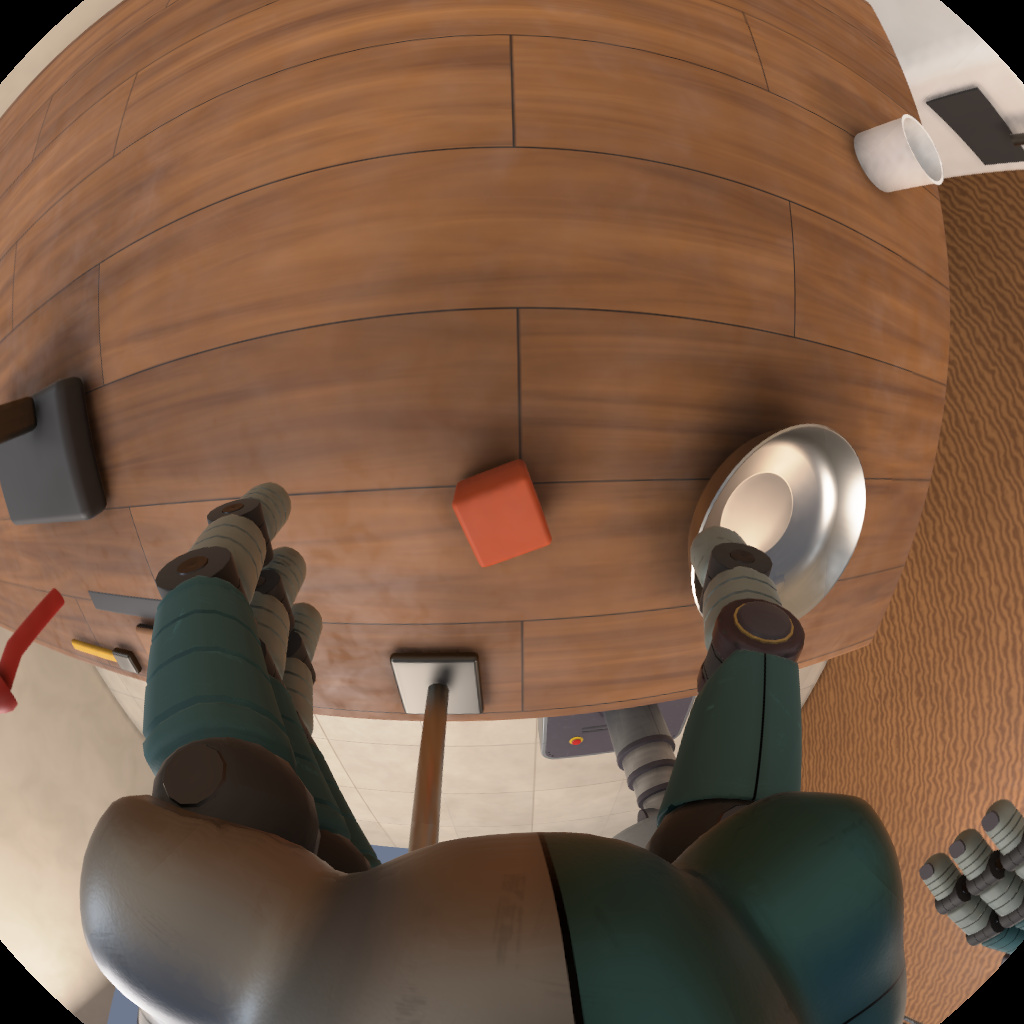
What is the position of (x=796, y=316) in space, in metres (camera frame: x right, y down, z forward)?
(0.227, -0.156, 0.238)

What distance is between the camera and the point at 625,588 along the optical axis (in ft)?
1.053

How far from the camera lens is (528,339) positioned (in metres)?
0.243

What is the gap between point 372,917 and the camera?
23 millimetres

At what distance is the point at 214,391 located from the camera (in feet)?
0.779

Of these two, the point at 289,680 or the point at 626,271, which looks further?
the point at 626,271

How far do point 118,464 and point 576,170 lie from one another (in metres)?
0.455

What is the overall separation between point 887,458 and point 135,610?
845 mm

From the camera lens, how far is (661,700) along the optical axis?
1.259 ft

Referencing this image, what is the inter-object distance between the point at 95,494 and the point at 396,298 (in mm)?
348

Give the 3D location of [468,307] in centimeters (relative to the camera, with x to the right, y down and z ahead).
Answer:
(-2.8, -13.0, 23.3)

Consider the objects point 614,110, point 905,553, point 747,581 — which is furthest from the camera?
point 905,553

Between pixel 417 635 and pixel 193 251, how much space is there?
1.218 feet

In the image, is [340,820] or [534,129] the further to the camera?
[534,129]

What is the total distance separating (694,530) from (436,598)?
0.664 ft

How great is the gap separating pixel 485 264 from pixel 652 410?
150 millimetres

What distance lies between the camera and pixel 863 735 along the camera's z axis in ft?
4.070

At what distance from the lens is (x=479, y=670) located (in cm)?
33.5

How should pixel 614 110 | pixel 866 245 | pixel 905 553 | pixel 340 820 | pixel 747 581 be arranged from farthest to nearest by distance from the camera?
pixel 905 553 → pixel 866 245 → pixel 614 110 → pixel 747 581 → pixel 340 820

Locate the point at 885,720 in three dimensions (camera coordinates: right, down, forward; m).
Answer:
(1.764, 0.985, 1.124)

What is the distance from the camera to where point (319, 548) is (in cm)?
29.2

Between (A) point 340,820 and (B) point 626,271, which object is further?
(B) point 626,271

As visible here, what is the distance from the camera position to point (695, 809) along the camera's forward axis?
0.066 meters
